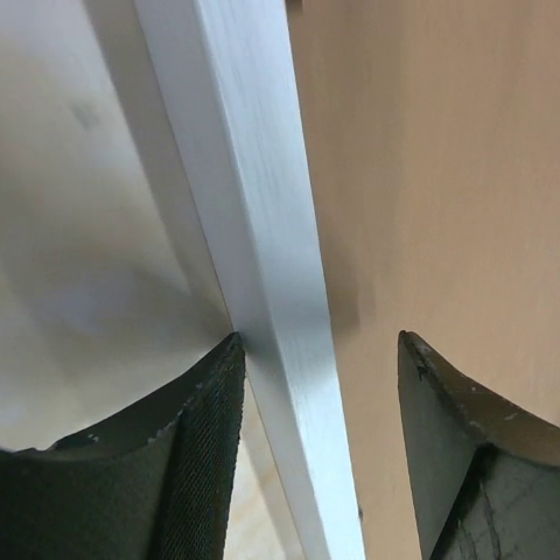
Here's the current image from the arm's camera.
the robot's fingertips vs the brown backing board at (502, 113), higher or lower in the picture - lower
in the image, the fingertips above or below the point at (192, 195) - below
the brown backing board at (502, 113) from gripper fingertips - 11.5 cm
